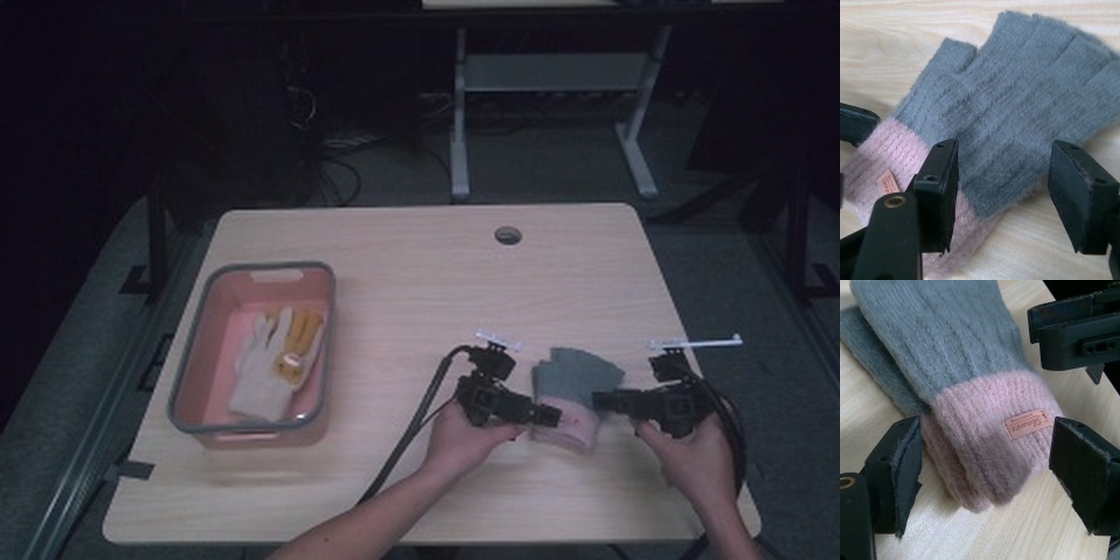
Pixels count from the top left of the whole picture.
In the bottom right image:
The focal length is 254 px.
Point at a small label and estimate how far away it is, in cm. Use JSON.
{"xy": [1027, 424], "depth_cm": 13.3}
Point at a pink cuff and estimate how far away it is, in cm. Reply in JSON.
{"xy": [992, 438], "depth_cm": 12.1}
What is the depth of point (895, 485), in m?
0.07
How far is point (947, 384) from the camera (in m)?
0.13
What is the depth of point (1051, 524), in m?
0.17
